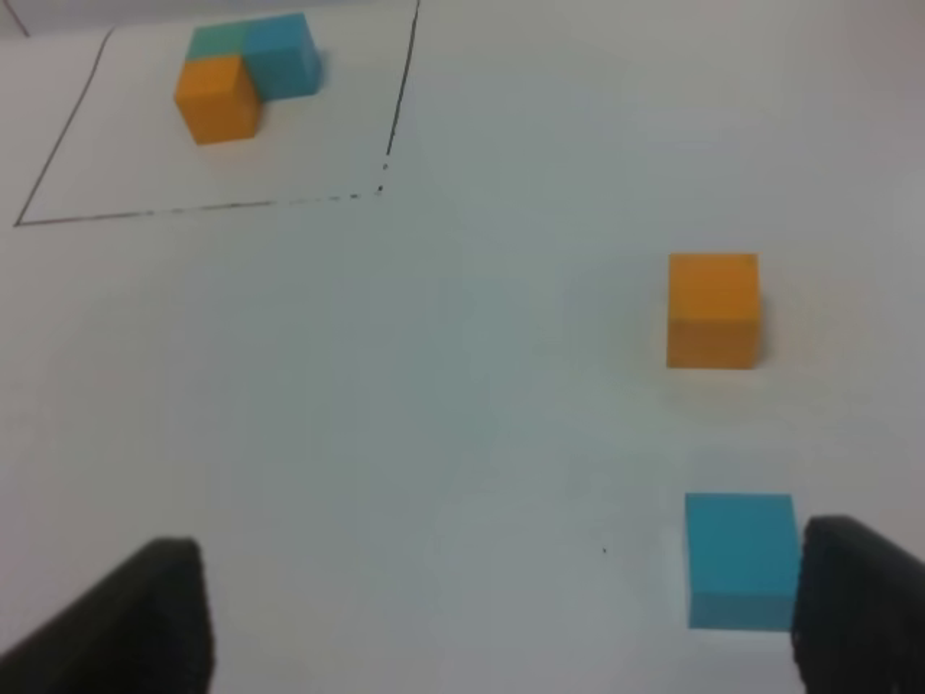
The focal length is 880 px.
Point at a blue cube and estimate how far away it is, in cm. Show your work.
Location: (743, 541)
Edges: (742, 495), (742, 629)
Apparent span = 629 − 495 = 134 px
Physical span ≈ 4.9 cm
Distance = focal length × physical span ÷ apparent span = 880 × 4.9 ÷ 134 = 32.2 cm
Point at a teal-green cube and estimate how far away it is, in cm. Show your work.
Location: (220, 39)
Edges: (189, 44), (245, 37)
Apparent span = √((245 − 189)² + (44 − 37)²) = 56 px
Physical span ≈ 3.5 cm
Distance = focal length × physical span ÷ apparent span = 880 × 3.5 ÷ 56 = 55.0 cm
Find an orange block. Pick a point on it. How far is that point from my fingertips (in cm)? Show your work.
Where the fingertips would meet: pixel (483, 567), depth ≈ 12.0 cm
Orange block: pixel (714, 295), depth ≈ 38.0 cm
Forward = object depth − fingertip depth = 38.0 − 12.0 = 26.0 cm
Right of the fingertips ≈ 10.5 cm
Down from the fingertips ≈ -5.3 cm
Total distance = √(forward² + right² + down²) = √(26.0² + 10.5² + (-5.3)²) = 28.5 cm
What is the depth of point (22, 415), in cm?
44.0
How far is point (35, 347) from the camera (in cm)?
46.7
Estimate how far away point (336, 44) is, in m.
0.599
